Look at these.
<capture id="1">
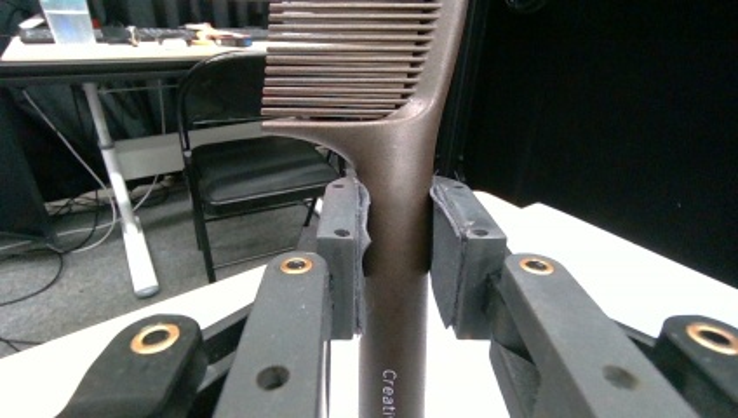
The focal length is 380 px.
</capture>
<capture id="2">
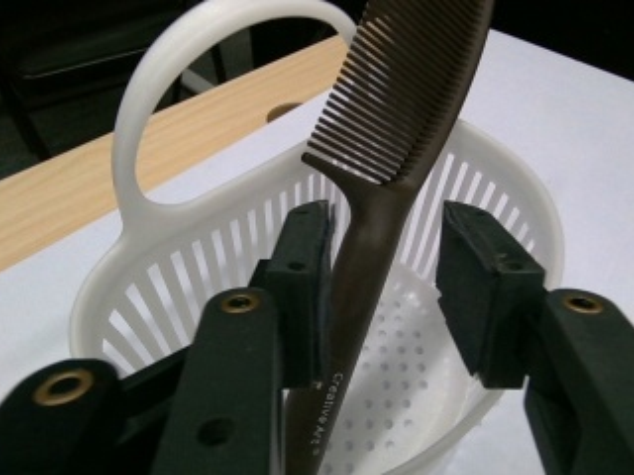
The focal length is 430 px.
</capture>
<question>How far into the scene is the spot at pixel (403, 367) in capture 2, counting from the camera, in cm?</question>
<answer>roughly 18.8 centimeters</answer>
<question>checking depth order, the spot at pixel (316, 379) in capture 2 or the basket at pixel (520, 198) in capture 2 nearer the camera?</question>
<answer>the spot at pixel (316, 379) in capture 2</answer>
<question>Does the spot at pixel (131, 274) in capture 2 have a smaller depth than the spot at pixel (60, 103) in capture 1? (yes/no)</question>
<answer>yes</answer>
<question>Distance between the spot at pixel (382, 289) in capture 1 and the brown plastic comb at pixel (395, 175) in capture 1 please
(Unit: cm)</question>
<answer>roughly 3.1 centimeters</answer>
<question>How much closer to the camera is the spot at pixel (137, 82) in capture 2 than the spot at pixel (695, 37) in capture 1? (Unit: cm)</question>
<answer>73.3 centimeters</answer>
